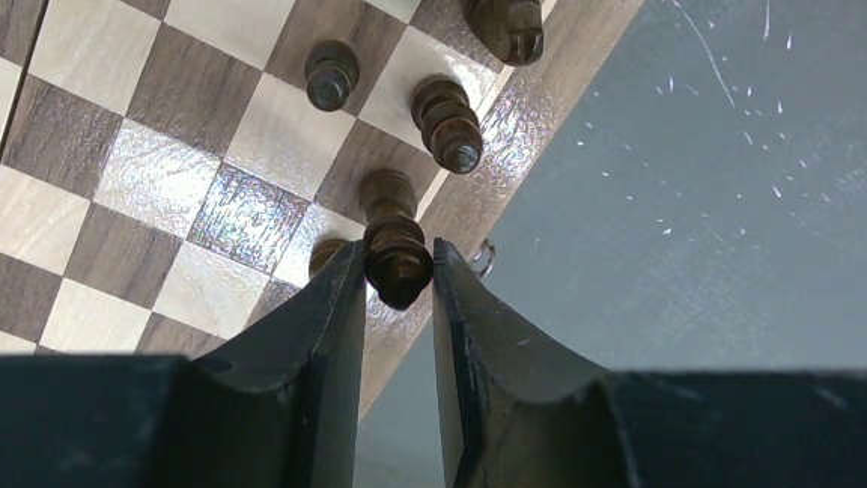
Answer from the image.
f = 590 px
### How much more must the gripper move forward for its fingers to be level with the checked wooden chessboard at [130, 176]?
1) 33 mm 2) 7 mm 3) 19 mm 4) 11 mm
1)

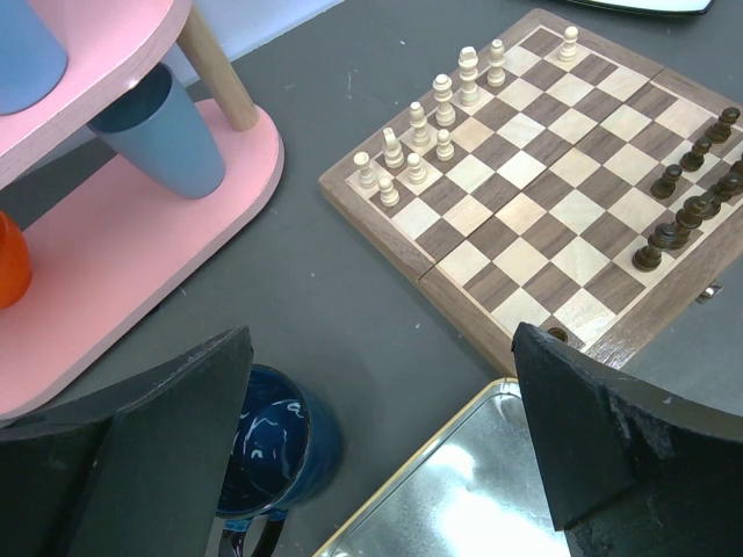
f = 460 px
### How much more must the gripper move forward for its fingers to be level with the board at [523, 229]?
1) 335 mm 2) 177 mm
2)

